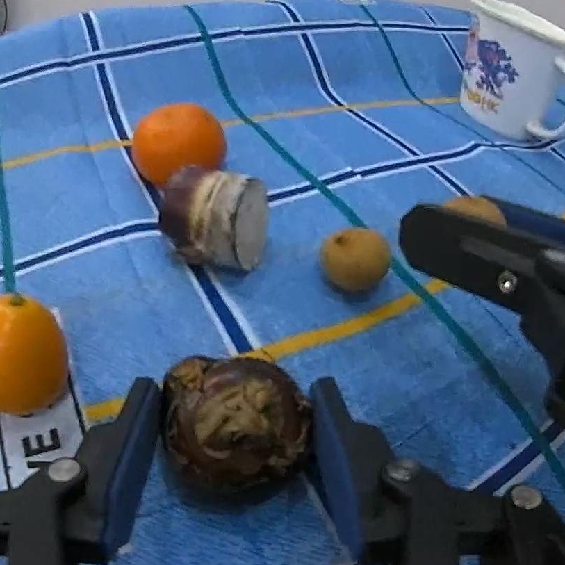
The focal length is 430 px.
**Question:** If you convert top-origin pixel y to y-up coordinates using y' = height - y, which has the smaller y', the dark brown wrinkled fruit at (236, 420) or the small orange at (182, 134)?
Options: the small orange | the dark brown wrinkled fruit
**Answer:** the dark brown wrinkled fruit

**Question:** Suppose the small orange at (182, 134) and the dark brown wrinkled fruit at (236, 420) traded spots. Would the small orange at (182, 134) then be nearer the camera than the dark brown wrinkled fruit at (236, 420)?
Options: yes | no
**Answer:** yes

